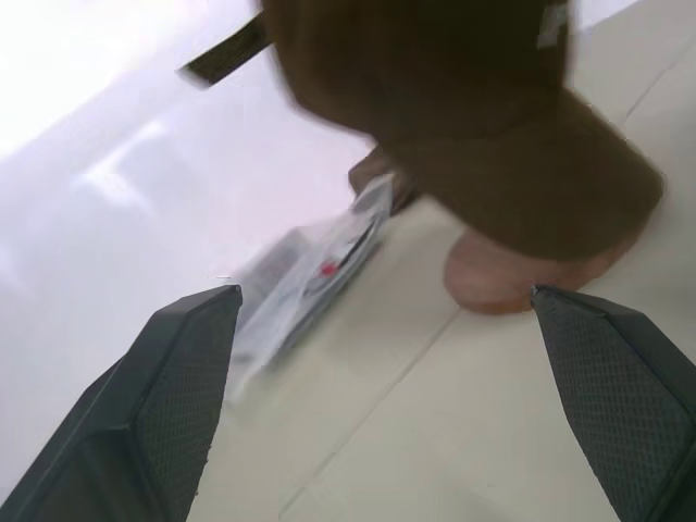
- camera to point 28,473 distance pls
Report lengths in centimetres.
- about 5.3 centimetres
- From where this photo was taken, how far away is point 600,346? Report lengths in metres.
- about 0.077 metres
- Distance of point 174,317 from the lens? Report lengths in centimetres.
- about 7.4 centimetres
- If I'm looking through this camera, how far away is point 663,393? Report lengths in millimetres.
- about 62 millimetres
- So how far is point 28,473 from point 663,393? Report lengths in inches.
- about 3.4 inches
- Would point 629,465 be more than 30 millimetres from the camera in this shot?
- yep
